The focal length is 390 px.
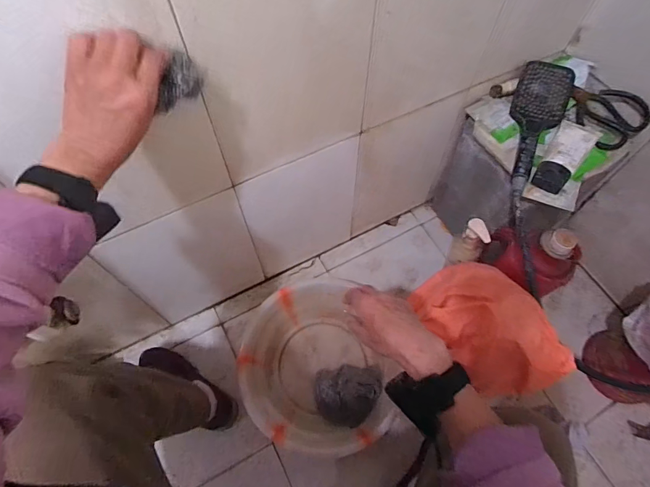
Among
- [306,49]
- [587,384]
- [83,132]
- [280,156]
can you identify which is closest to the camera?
[83,132]

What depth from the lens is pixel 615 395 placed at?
2.780 ft

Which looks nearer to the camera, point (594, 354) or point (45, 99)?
point (45, 99)

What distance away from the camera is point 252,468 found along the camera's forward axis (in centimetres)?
79.9

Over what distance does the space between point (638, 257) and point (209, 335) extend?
3.178 feet

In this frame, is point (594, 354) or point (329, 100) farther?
point (594, 354)

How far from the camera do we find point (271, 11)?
0.44 metres

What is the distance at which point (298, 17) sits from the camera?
0.47 m

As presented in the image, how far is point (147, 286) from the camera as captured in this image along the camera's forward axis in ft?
2.55

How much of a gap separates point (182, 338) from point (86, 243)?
613mm

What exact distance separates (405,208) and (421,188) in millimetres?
68

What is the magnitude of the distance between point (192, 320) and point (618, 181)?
1.00 m

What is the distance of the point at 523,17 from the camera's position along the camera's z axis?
671 mm

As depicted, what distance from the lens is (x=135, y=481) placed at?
470mm

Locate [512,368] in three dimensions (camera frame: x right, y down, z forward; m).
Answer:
(0.287, 0.192, 0.606)

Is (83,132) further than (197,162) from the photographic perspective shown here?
No

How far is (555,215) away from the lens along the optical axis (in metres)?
0.89

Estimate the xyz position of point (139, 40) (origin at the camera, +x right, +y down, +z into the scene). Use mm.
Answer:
(-174, -190, 370)

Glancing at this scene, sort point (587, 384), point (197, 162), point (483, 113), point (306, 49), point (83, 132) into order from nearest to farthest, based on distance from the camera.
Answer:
point (83, 132) → point (306, 49) → point (197, 162) → point (483, 113) → point (587, 384)

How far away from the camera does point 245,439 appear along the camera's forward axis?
0.82m

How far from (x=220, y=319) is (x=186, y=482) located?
33.1cm

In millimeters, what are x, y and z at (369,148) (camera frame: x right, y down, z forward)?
(84, -180, 746)

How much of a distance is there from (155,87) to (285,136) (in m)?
0.27
